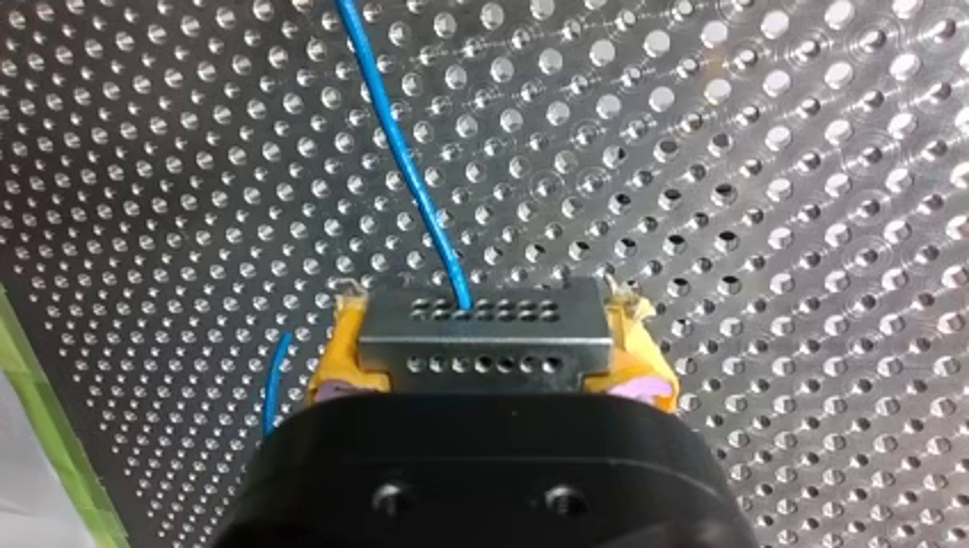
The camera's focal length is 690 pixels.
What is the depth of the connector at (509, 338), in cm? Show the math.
True span: about 4.3 cm
Edges: (354, 349), (607, 332)
Span in pixels = sqrt((607 - 354)^2 + (349 - 332)^2) = 254 px
Distance = focal length * true span / span in pixels = 690 * 4.3 / 254 = 11.7 cm
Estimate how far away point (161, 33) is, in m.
0.315
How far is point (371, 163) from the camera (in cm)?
31.5
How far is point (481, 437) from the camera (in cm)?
8.2
